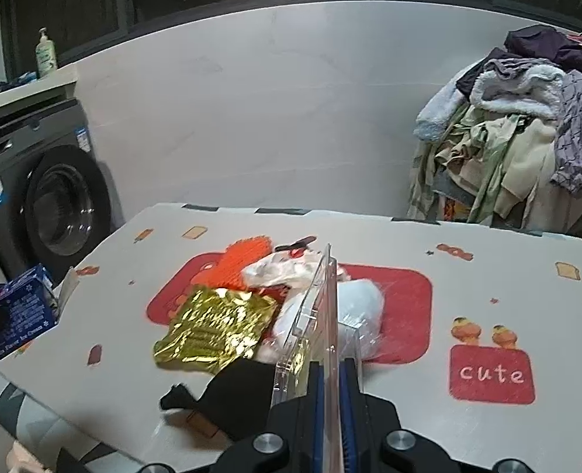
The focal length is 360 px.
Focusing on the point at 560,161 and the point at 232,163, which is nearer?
the point at 560,161

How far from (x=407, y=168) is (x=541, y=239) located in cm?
78.8

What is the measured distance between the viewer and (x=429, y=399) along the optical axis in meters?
0.295

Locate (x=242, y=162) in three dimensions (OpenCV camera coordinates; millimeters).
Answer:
(-184, -279, 1324)

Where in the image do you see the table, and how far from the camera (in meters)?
[532,318], 0.360 meters

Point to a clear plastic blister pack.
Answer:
[322, 331]

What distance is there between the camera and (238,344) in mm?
369

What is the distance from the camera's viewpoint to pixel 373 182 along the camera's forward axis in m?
1.304

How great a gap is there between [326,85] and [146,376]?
108.0 cm

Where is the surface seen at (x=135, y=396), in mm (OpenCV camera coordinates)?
(-177, 169, 342)

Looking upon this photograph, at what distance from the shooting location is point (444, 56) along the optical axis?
3.439 ft

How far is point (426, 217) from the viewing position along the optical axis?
45.31 inches

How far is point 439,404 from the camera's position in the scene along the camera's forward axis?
0.939 ft

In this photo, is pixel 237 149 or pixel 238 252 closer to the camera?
pixel 238 252

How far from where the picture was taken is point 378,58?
3.583 feet

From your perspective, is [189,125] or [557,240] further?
[189,125]

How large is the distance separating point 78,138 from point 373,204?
3.895 feet

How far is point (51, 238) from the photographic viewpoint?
3.686ft

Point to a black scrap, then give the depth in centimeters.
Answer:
(235, 394), 31.1 centimeters

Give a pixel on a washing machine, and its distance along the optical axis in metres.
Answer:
(48, 201), 1.113 metres

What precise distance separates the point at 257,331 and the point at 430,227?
36.4 centimetres

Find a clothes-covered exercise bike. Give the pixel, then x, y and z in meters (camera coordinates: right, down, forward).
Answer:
(562, 142), at (0.582, -0.230, 0.608)
